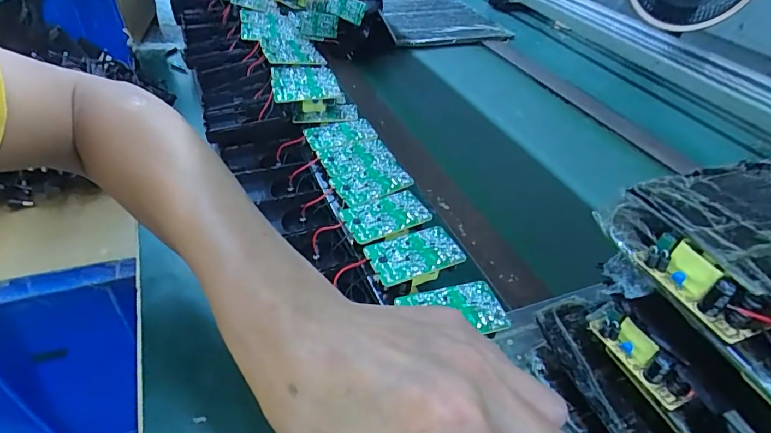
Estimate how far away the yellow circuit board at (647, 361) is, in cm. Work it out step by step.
Edges: (597, 311), (686, 402)
True span ≈ 7.7 cm
Apparent span = √((686 - 597)² + (402 - 311)²) = 127 px
Focal length ≈ 440 px
Depth = focal length × true span / apparent span = 440 × 7.7 / 127 = 26.7 cm
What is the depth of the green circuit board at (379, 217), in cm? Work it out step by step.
Edges: (344, 228), (421, 203)
True span ≈ 6.1 cm
Apparent span = √((421 - 344)² + (228 - 203)²) = 81 px
Depth = focal length × true span / apparent span = 440 × 6.1 / 81 = 33.1 cm
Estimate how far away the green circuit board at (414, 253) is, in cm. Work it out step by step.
Edges: (372, 268), (454, 241)
True span ≈ 6.0 cm
Apparent span = √((454 - 372)² + (268 - 241)²) = 86 px
Depth = focal length × true span / apparent span = 440 × 6.0 / 86 = 30.7 cm
